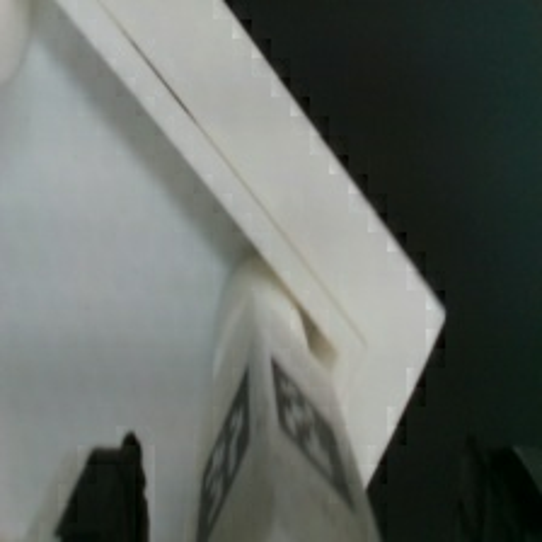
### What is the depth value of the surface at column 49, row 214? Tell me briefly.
13.9 cm, roughly.

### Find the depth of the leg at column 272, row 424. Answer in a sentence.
Its depth is about 7.8 cm.

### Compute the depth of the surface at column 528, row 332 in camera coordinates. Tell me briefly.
17.0 cm or so.

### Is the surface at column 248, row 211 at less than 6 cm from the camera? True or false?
false

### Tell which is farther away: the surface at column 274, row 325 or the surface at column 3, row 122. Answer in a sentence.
The surface at column 3, row 122 is farther.

